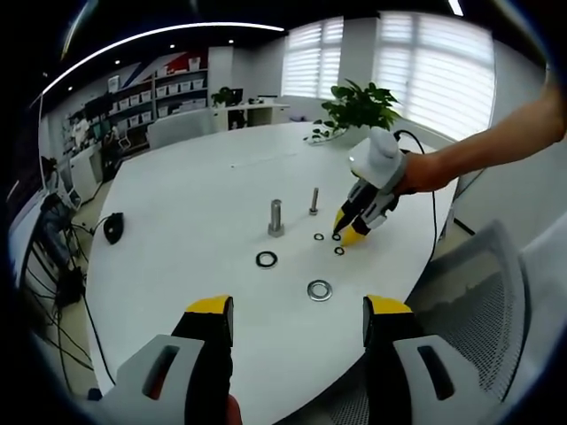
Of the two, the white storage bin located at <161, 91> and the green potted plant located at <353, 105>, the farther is the white storage bin.
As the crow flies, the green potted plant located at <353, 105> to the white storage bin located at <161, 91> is 453 cm.
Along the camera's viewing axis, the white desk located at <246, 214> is 39 cm out.
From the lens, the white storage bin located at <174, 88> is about 295 cm away.
